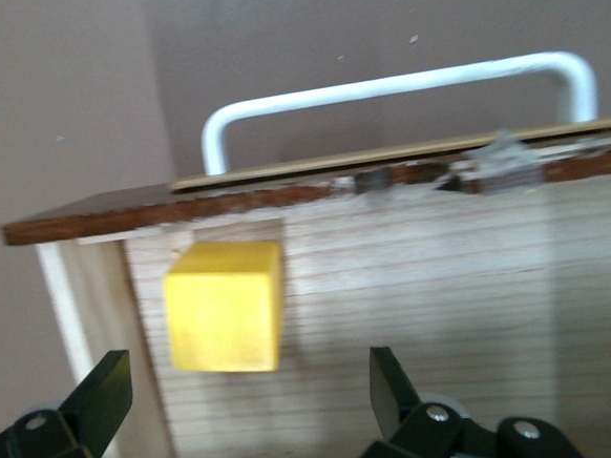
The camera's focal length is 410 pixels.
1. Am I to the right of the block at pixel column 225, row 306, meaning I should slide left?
Yes.
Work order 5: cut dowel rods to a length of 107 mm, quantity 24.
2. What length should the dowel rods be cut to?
The dowel rods should be cut to 107 mm.
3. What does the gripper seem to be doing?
Probably reaching for a block
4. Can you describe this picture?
A yellow block sits on a pale, wood-grained surface with a worn brown edge and a light-coloured handle behind it, while two black gripper fingers show at the bottom.
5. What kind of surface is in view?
It is a pale surface with a striped wood-grain look.
